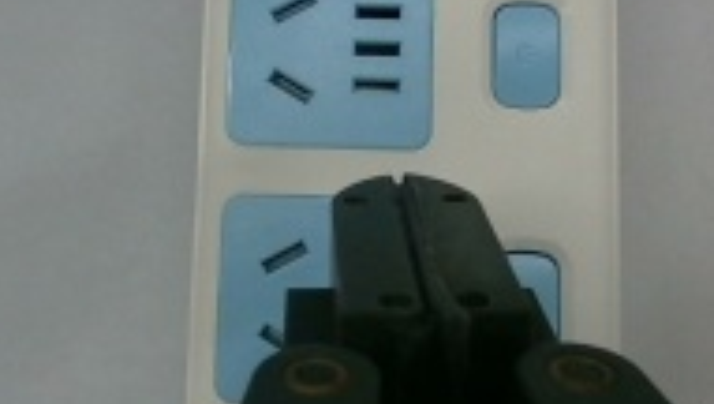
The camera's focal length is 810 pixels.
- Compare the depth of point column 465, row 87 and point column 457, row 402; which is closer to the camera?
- Point column 457, row 402 is closest.
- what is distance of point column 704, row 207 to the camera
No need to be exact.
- Around 7 inches.
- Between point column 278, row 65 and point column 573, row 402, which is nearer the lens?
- That's point column 573, row 402.
